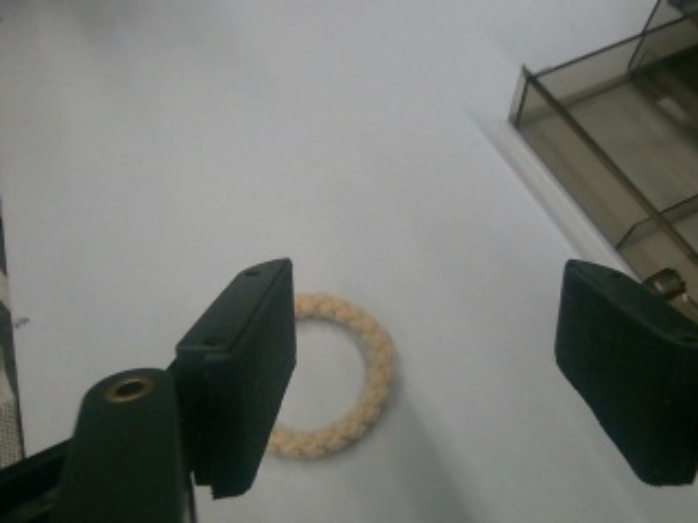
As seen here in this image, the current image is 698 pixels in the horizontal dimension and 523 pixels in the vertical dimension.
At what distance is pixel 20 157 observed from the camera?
0.722 feet

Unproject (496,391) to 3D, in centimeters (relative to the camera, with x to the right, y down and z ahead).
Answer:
(5.0, 4.4, 15.7)

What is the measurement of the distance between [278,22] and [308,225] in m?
0.137

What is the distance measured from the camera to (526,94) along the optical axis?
0.639 feet

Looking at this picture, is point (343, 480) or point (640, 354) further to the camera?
point (343, 480)

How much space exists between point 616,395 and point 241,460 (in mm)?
61

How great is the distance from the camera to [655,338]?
0.219 ft

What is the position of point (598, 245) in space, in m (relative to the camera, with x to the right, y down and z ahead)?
(0.099, -0.007, 0.182)

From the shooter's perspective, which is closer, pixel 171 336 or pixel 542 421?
pixel 542 421

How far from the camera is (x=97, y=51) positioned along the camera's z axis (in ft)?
0.839

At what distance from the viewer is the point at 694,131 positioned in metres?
0.202

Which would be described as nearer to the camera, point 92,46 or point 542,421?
point 542,421

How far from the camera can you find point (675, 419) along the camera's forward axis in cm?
6.5

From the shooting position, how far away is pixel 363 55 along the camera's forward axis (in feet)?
0.807

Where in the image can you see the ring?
(352, 371)

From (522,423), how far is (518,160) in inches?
4.48

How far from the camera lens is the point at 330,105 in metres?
0.228

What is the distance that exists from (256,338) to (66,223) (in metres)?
0.164
